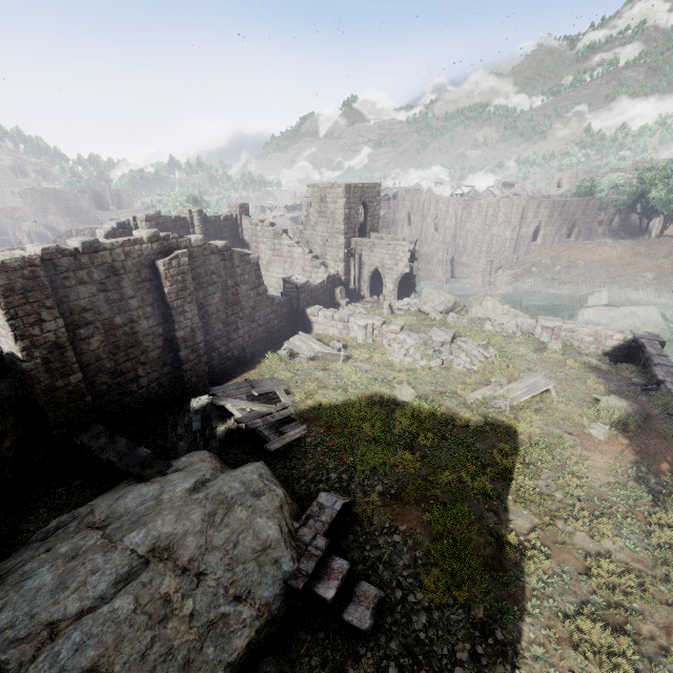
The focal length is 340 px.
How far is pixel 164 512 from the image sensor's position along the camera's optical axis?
7984 mm

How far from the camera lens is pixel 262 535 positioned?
302 inches

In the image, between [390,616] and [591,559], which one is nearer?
[390,616]

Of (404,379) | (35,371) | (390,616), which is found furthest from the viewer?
(404,379)

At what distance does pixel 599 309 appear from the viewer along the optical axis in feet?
98.8

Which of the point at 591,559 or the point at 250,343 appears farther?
the point at 250,343

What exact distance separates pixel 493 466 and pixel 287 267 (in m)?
22.1

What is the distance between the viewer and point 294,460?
1183 cm

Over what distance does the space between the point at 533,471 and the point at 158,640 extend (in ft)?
35.0

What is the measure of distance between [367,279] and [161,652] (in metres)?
27.9

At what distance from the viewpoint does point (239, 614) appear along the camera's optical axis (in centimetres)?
670

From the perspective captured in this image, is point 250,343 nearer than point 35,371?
No

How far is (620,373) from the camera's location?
15.8 meters

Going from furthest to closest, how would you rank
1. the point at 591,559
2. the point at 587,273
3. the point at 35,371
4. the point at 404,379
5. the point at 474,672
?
the point at 587,273, the point at 404,379, the point at 35,371, the point at 591,559, the point at 474,672

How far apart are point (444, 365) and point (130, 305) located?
47.9ft

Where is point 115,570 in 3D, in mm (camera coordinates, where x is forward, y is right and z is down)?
(6941, -4566, 4826)

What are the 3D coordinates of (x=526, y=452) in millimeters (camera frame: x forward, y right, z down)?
(11508, 6491, 3974)

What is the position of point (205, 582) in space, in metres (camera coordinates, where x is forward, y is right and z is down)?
(6.89, -2.68, 5.03)

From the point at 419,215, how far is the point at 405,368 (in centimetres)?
5185

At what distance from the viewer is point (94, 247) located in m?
11.4

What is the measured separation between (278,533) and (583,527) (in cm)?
796

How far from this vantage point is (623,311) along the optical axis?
1169 inches

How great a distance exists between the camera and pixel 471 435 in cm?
1238
